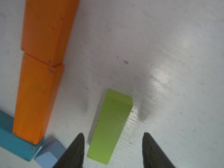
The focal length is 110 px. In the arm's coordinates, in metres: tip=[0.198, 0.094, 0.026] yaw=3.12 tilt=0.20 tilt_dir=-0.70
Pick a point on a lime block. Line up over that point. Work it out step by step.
Lime block: at (110, 128)
Going straight down, the gripper lands at: (110, 133)
Gap right in the image: about 0.001 m
Gap up in the image: about 0.005 m
Image right, in the arm's axes = (cos(yaw), sin(yaw)) = (cos(3.12), sin(3.12)) = (-1.000, 0.022)
Image up, in the arm's axes = (-sin(yaw), cos(yaw)) = (-0.022, -1.000)
Move = gap right * image right + gap up * image up = 0.001 * (-1.000, 0.022) + 0.005 * (-0.022, -1.000) = (-0.001, -0.005) m
Goal = tip + move = (0.198, 0.094) + (-0.001, -0.005) = (0.197, 0.089) m
Distance to move = sqrt((-0.001)^2 + (-0.005)^2) = 0.005 m
Lined up before the move (within 0.02 m)? 0.005 < 0.02, so yes
